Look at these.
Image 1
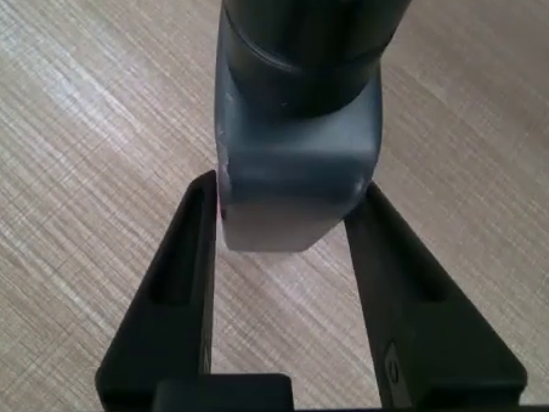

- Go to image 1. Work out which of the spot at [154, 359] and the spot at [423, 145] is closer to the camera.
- The spot at [154, 359].
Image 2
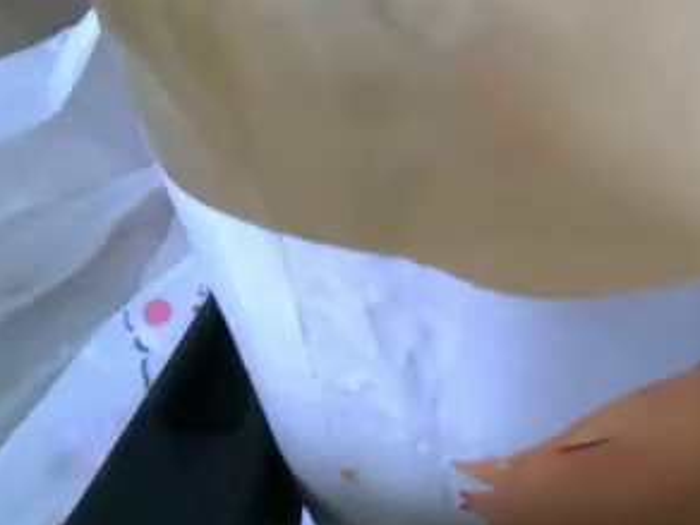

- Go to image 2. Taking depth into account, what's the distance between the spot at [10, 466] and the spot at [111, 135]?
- About 0.195 m.
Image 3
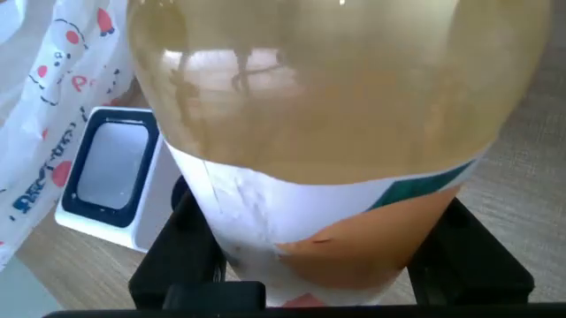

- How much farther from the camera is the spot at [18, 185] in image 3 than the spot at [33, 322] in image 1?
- 0.107 m.
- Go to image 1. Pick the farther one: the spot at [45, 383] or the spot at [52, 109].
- The spot at [52, 109].
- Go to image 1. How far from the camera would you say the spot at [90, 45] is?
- About 0.179 m.
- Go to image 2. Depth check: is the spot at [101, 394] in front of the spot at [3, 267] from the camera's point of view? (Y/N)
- Y.
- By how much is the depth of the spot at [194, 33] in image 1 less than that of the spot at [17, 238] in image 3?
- 0.091 m.
